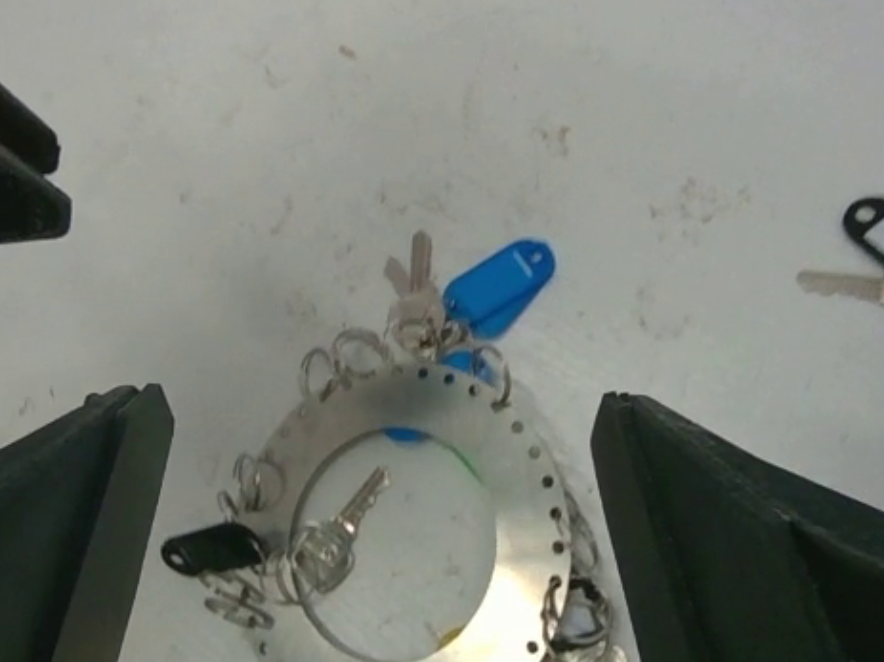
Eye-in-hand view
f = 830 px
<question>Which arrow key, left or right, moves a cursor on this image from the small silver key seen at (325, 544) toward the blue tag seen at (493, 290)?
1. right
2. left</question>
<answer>1.</answer>
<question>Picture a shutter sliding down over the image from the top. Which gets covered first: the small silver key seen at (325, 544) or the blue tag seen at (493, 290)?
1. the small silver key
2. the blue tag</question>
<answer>2.</answer>
